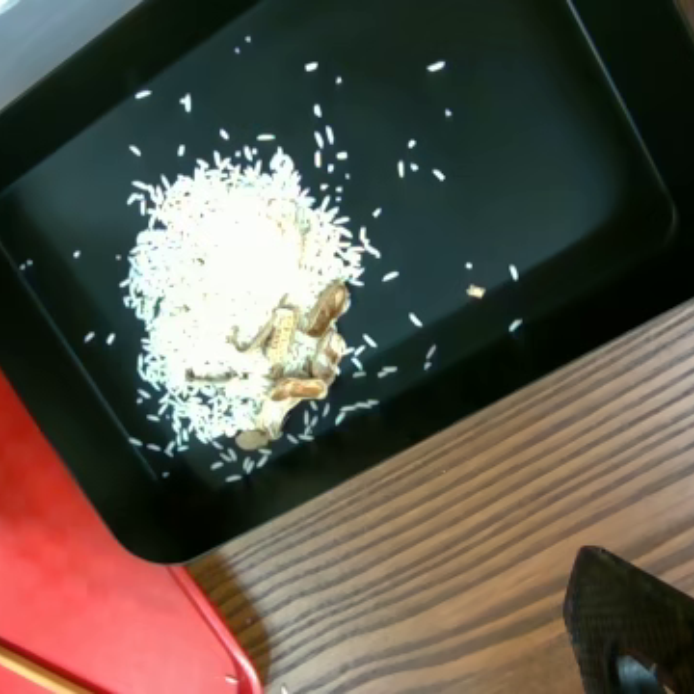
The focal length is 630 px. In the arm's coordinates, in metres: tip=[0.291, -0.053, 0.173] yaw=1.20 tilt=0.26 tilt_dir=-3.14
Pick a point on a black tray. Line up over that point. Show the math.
Black tray: at (604, 191)
Spot straight below the gripper: (308, 351)
Offset right in the picture ~ 0.115 m
Offset up in the picture ~ 0.067 m
Picture right, in the arm's axes = (cos(yaw), sin(yaw)) = (cos(1.20), sin(1.20)) = (0.362, 0.932)
Picture up, in the arm's axes = (-sin(yaw), cos(yaw)) = (-0.932, 0.362)
Move = offset right * picture right + offset up * picture up = 0.115 * (0.362, 0.932) + 0.067 * (-0.932, 0.362) = (-0.021, 0.131) m
Goal = tip + move = (0.291, -0.053) + (-0.021, 0.131) = (0.270, 0.078) m
Length of the move = sqrt((-0.021)**2 + 0.131**2) = 0.133 m
Lined up before moving (within 0.02 m)? 0.133 >= 0.02, so no
